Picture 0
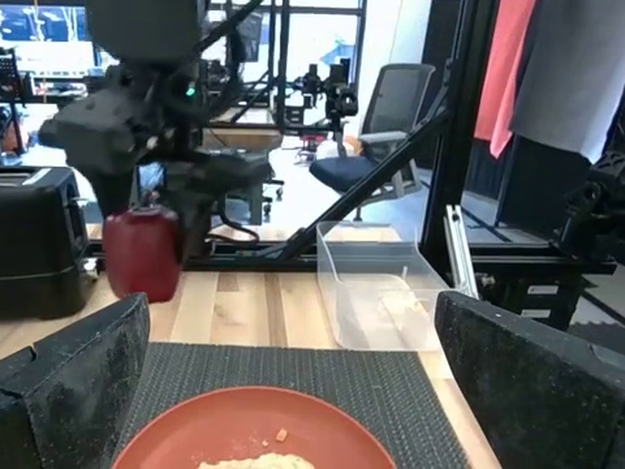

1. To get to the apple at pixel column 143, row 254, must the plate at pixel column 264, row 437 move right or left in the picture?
left
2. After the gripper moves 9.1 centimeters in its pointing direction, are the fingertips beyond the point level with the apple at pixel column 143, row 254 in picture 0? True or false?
false
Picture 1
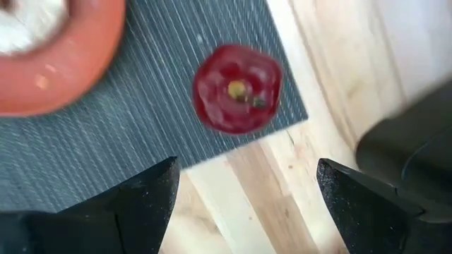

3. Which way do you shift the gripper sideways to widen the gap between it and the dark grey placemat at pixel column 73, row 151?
right
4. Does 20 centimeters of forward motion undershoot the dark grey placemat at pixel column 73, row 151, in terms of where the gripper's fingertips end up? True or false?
false
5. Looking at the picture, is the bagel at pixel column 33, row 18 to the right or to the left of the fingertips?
left
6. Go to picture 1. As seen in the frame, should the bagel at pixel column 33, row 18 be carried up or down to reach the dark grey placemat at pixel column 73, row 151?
down
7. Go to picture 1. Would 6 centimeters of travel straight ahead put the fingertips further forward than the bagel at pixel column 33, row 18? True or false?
false
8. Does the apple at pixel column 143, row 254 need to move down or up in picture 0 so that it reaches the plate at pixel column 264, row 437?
down
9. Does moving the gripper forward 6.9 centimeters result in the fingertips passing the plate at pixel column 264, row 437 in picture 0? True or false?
false
